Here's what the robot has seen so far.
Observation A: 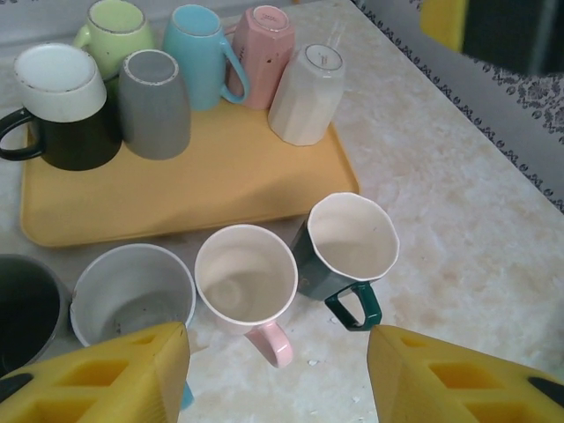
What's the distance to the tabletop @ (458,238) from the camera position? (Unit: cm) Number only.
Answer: 46.9
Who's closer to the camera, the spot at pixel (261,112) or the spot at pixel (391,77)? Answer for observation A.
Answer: spot at pixel (261,112)
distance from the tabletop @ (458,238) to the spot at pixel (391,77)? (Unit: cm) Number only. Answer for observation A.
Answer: 30.9
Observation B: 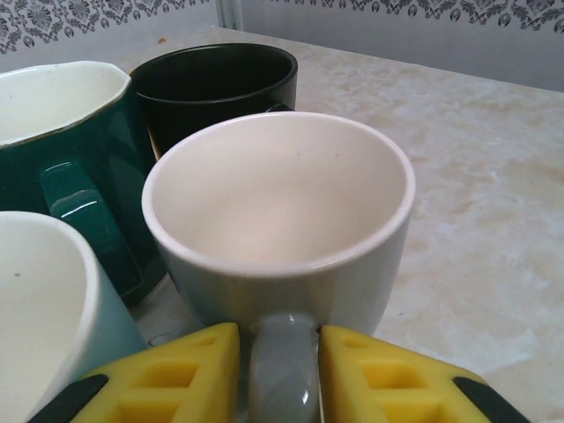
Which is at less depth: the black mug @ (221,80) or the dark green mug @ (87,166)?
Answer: dark green mug
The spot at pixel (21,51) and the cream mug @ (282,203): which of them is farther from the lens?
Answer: spot at pixel (21,51)
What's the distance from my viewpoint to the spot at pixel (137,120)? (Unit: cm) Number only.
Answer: 14.5
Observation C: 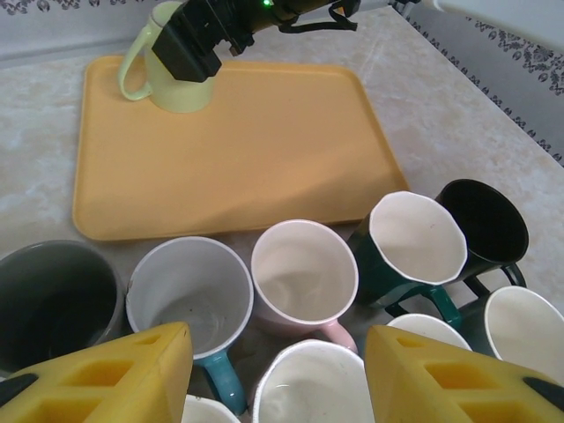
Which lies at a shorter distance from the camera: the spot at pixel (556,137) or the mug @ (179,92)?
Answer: mug @ (179,92)
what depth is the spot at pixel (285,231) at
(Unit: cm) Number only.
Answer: 27.3
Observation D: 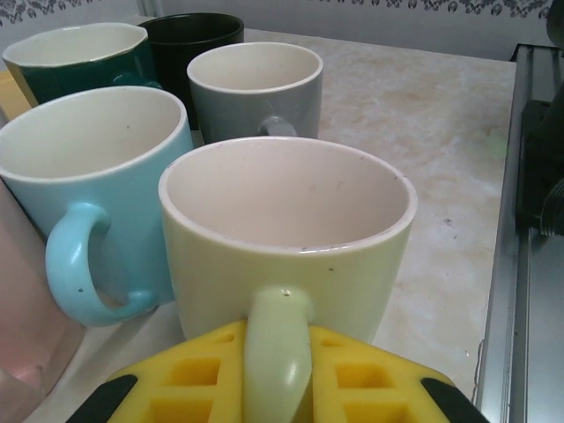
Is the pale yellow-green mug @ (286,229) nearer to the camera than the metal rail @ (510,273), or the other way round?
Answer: pale yellow-green mug
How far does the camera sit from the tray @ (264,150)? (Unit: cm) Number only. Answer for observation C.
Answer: 43.3
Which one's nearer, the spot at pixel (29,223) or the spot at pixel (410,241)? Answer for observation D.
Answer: spot at pixel (29,223)
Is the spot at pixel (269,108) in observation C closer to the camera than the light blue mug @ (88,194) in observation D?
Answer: no
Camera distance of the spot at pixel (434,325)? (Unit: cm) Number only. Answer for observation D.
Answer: 18.7
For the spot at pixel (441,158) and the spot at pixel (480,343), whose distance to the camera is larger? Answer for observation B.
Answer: spot at pixel (441,158)
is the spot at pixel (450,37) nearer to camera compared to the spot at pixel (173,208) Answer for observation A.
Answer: yes
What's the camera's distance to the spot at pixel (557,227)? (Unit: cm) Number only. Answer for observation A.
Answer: 52.6
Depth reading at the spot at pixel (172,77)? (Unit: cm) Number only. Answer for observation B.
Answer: 20.4
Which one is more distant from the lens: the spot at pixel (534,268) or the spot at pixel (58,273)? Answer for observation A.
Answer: spot at pixel (534,268)
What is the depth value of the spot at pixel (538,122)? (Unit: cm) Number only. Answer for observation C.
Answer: 61.4
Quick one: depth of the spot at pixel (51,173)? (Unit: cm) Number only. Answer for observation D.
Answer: 16.3
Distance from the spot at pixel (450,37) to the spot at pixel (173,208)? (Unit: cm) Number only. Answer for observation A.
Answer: 30.8
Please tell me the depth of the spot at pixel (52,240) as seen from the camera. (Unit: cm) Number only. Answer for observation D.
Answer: 11.6
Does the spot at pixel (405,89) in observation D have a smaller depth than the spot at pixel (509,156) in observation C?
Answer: yes
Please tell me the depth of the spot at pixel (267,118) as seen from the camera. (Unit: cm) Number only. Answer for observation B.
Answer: 13.2
